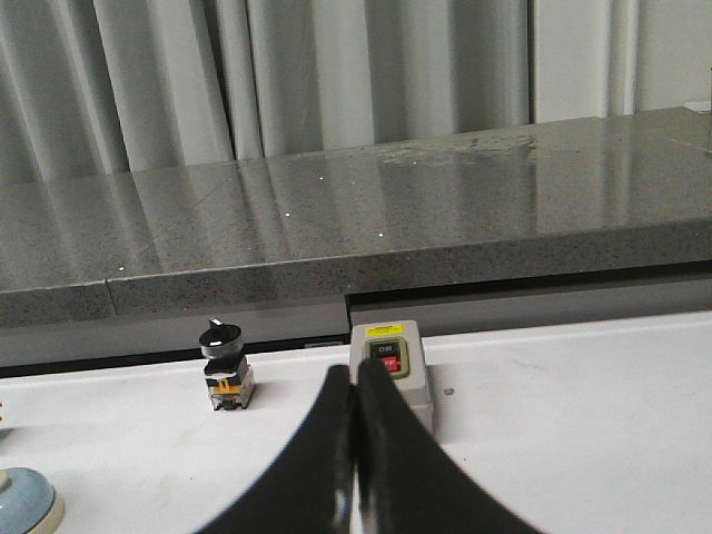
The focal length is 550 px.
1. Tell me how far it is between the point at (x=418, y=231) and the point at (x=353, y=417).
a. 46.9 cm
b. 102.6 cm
a
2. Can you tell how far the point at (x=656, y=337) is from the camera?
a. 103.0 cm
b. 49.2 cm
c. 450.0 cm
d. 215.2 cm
b
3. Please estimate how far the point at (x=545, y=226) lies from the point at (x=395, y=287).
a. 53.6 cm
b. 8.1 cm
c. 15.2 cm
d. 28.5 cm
c
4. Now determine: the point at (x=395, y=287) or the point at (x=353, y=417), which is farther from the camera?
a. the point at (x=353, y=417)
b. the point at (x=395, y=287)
b
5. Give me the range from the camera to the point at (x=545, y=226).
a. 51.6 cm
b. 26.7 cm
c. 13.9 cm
a
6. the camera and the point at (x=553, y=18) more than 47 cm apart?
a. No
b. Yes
b
